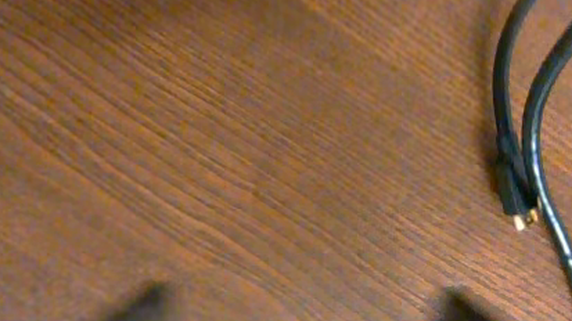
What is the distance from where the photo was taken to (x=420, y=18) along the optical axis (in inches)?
6.53

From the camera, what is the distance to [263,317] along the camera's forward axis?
16.5 cm

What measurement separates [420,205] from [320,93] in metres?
0.056

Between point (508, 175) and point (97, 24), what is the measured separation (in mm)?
162

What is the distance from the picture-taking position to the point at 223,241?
0.166 meters

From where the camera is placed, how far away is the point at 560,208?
0.164 metres

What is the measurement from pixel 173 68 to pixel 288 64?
0.042 meters

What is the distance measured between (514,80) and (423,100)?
0.119 ft

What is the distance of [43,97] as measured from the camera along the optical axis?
16.7cm

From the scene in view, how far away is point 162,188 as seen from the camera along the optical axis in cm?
16.6

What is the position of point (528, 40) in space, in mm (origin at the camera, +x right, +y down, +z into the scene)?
(93, -46, 165)

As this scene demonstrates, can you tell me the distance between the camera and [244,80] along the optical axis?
166 mm

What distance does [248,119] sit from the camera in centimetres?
16.6

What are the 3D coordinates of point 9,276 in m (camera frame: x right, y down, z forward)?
(-0.098, 0.041, 0.166)

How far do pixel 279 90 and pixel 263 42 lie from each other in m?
0.019

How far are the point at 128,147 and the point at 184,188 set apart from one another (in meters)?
0.026

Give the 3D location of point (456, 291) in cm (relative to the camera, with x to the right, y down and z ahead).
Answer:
(6.3, 4.9, 16.4)

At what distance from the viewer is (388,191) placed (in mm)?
165
